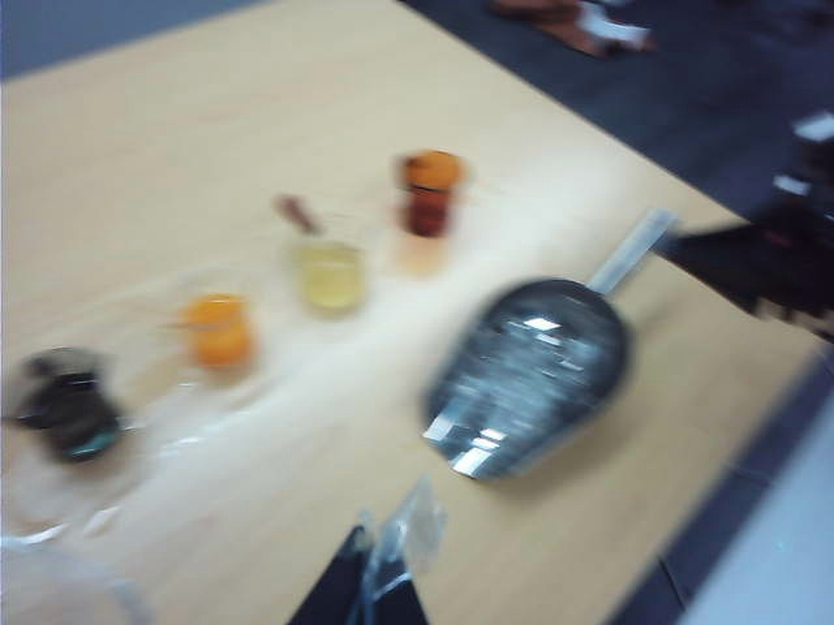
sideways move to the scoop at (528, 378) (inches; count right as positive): 3
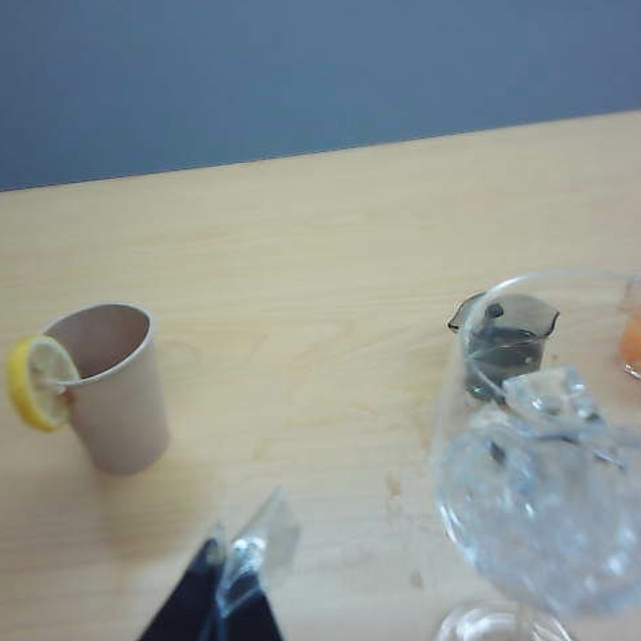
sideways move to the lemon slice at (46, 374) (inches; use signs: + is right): -5
